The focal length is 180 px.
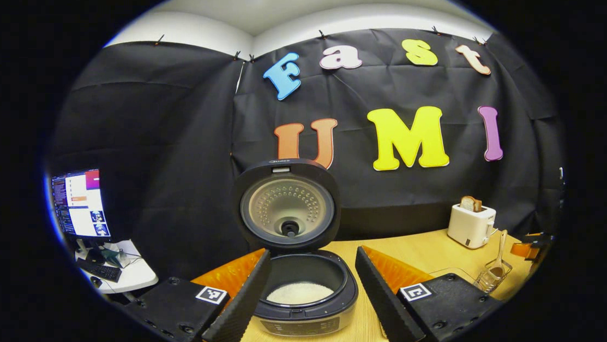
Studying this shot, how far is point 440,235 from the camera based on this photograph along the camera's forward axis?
1.689ft

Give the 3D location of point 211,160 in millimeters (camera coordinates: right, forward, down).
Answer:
(-476, 800, -63)

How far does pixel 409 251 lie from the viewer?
473mm

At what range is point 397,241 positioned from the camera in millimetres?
578

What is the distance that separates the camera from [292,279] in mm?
338

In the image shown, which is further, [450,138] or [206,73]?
[206,73]

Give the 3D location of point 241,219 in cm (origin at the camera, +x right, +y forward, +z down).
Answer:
(-12.5, 31.5, 10.8)

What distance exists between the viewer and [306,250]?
1.126 feet

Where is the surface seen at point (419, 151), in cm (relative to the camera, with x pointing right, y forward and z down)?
(45.7, 57.0, -9.5)

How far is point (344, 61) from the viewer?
27.39 inches

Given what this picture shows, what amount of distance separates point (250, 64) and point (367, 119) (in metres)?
0.914

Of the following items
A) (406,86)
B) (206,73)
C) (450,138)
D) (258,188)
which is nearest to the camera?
(258,188)

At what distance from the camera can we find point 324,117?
29.89 inches

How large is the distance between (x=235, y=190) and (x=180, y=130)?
68.2 cm

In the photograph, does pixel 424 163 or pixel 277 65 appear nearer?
pixel 424 163

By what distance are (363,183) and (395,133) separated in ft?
0.891

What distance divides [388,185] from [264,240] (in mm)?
524

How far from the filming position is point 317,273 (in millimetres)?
319

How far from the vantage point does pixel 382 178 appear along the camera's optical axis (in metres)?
0.639

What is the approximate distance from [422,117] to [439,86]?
0.224m

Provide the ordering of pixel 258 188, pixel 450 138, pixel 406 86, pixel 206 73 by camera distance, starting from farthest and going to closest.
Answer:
1. pixel 206 73
2. pixel 406 86
3. pixel 450 138
4. pixel 258 188

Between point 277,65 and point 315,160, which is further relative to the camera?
point 277,65

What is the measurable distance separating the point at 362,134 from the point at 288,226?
53.7cm
